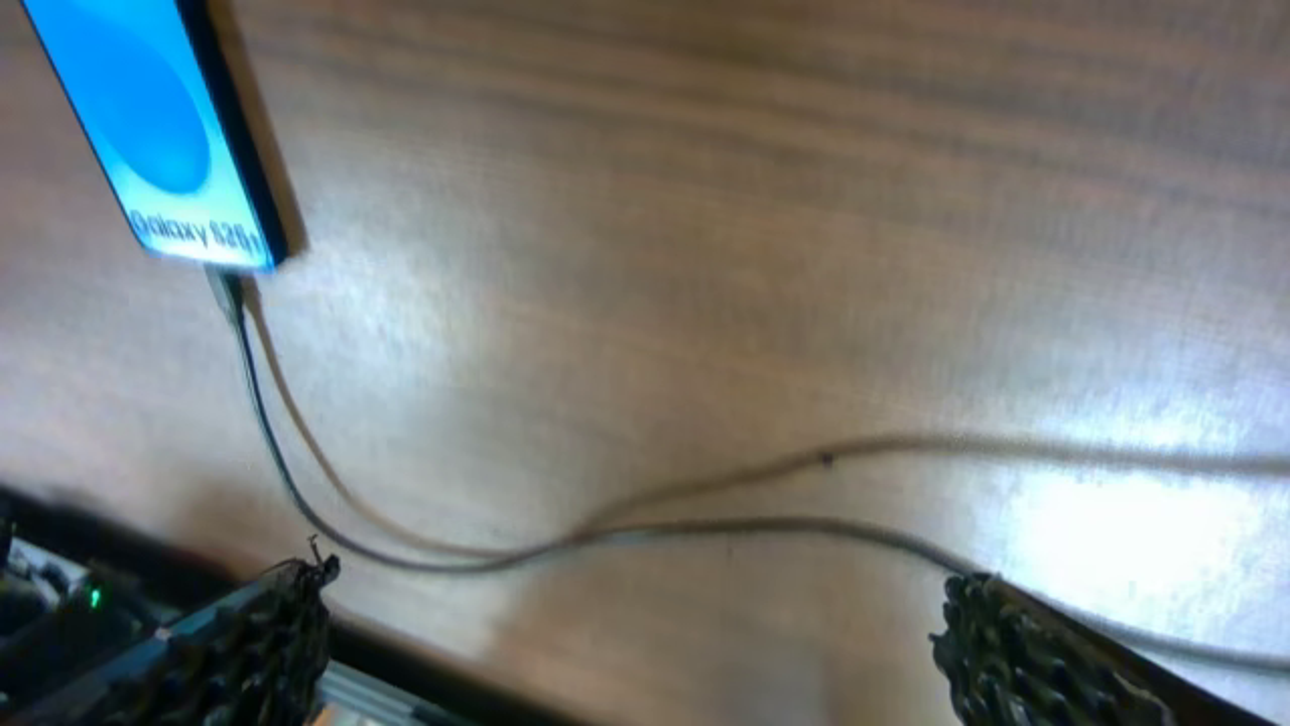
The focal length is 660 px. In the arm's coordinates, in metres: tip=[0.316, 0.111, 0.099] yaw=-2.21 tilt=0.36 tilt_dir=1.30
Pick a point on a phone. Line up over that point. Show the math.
Phone: at (132, 49)
Going straight down, the gripper lands at: (771, 293)
Error right in the image ~ -0.209 m
Error up in the image ~ 0.055 m
Image right, in the arm's axes = (cos(yaw), sin(yaw)) = (cos(-2.21), sin(-2.21)) = (-0.597, -0.803)
Image up, in the arm's axes = (-sin(yaw), cos(yaw)) = (0.803, -0.597)
Move = error right * image right + error up * image up = -0.209 * (-0.597, -0.803) + 0.055 * (0.803, -0.597) = (0.169, 0.135) m
New position = tip + move = (0.316, 0.111) + (0.169, 0.135) = (0.485, 0.246) m
Length of the move = sqrt(0.169**2 + 0.135**2) = 0.216 m
Lined up before the move (within 0.02 m)? 0.216 >= 0.02, so no
